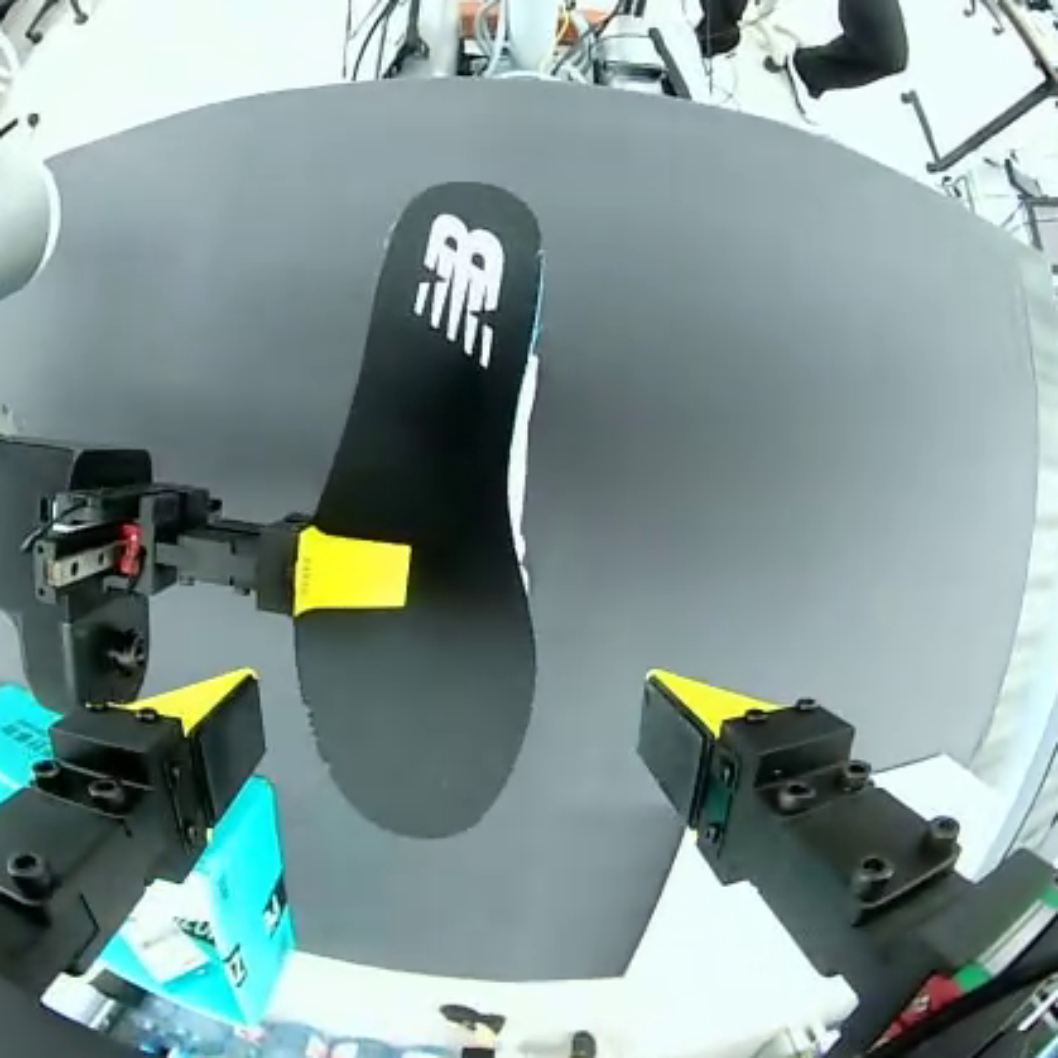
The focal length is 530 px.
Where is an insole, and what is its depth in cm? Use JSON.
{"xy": [420, 690], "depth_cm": 18.1}
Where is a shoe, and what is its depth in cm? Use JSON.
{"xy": [806, 99], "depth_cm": 104.2}
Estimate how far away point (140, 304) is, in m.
0.435
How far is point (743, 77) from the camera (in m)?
1.068
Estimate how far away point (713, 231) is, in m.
0.395
